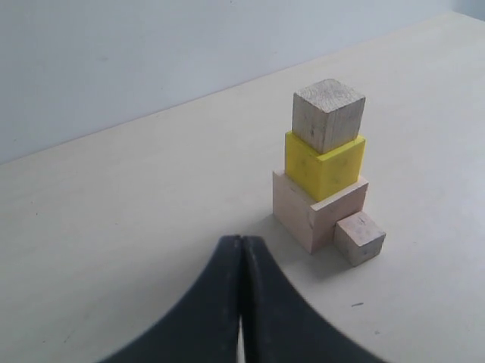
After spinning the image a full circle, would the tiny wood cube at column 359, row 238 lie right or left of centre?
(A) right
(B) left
(A) right
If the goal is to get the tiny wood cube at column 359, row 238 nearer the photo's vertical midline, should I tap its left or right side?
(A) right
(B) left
(A) right
